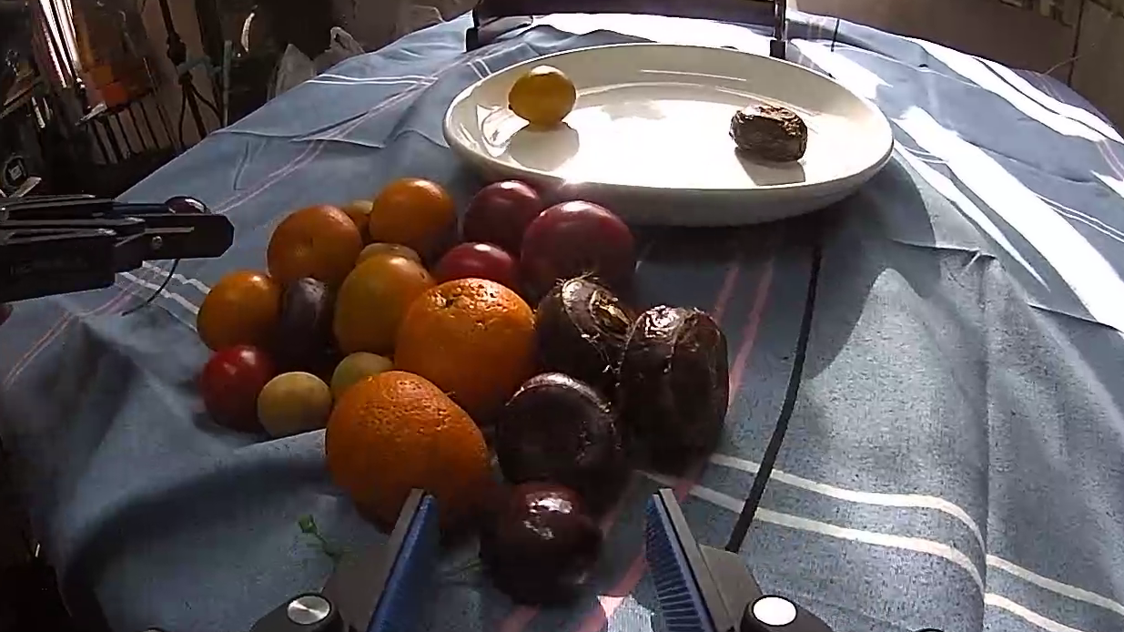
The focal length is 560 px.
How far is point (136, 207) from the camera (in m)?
0.189
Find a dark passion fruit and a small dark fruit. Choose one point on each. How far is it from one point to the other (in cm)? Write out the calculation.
Dark passion fruit: at (558, 431), depth ≈ 14.1 cm
Small dark fruit: at (674, 361), depth ≈ 14.0 cm
Offset across the image ≈ 3.5 cm
Depth offset = 14.1 - 14.0 = 0.1 cm
Straight-line distance = sqrt(offset across the image^2 + depth offset^2) = sqrt(3.5^2 + 0.1^2) = 3.5 cm
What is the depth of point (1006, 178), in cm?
27.8
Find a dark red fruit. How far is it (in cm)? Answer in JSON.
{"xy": [234, 372], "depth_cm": 17.1}
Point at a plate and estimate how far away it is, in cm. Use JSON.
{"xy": [643, 143], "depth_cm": 30.8}
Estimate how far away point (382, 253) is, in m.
0.214
